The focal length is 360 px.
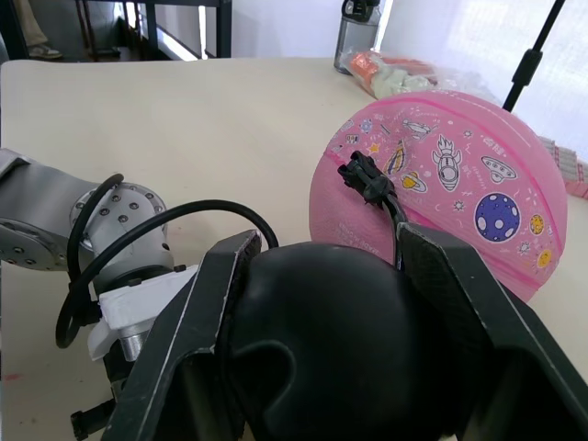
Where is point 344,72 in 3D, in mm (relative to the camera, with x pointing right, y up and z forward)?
(120, 346, 847)

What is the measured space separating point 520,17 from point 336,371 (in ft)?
2.850

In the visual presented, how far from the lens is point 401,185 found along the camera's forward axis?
0.199m

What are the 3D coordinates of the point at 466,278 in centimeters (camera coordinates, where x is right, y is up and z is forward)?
(3.2, -1.1, 6.6)

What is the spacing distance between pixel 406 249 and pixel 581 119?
0.751 meters

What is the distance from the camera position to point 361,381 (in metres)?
0.061

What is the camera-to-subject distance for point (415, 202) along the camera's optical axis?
19.4 centimetres

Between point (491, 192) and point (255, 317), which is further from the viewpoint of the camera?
point (491, 192)

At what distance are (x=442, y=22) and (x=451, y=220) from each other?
32.59 inches

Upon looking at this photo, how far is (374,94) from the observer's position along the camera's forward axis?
719mm

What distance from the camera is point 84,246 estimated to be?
0.214 meters

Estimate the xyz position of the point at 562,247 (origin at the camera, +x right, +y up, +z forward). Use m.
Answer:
(0.167, -0.019, 0.219)

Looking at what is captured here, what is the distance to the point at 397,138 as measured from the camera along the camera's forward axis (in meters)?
0.211

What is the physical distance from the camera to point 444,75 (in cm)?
71.8

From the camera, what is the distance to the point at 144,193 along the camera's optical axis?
0.252m

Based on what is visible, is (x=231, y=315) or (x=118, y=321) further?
(x=118, y=321)

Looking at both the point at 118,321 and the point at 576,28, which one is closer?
the point at 118,321

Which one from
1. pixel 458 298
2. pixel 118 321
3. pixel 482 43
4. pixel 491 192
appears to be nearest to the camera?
pixel 458 298

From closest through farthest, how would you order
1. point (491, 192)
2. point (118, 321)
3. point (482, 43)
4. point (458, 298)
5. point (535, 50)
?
point (458, 298)
point (118, 321)
point (491, 192)
point (535, 50)
point (482, 43)

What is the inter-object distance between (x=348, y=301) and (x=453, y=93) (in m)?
0.217

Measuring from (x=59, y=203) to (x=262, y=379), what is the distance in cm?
21.5

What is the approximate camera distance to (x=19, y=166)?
0.721 feet

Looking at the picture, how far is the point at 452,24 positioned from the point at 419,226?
2.967ft
